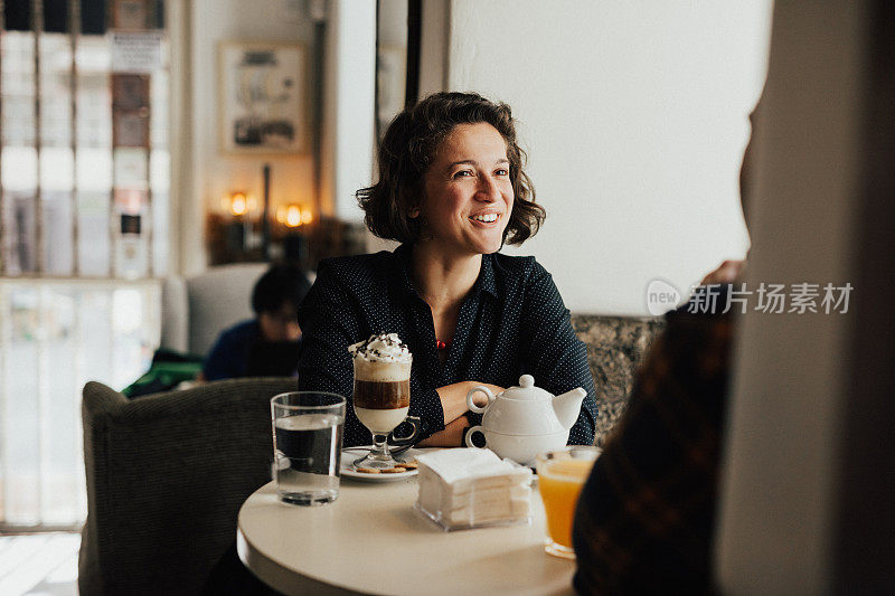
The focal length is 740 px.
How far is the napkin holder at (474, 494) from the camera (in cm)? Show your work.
Edges: (417, 491), (532, 491)
Real span ≈ 13.8 cm
Span in pixels = 532 - 417 = 115 px
Distance from the camera = focal length · real span / span in pixels = 740 · 13.8 / 115 = 88.8 cm
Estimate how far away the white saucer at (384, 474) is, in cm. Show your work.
Edges: (339, 462), (417, 468)
Real span ≈ 11.4 cm
Span in pixels = √((417 - 339)² + (468 - 462)²) = 78 px
Distance from the camera = focal length · real span / span in pixels = 740 · 11.4 / 78 = 108.2 cm
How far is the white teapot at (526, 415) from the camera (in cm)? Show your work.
Edges: (466, 396), (586, 396)
Real span ≈ 17.8 cm
Span in pixels = 586 - 466 = 120 px
Distance from the camera = focal length · real span / span in pixels = 740 · 17.8 / 120 = 109.8 cm
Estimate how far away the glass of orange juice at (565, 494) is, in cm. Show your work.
Edges: (572, 446), (547, 553)
Real span ≈ 12.3 cm
Span in pixels = √((572 - 547)² + (553 - 446)²) = 110 px
Distance from the camera = focal length · real span / span in pixels = 740 · 12.3 / 110 = 82.7 cm
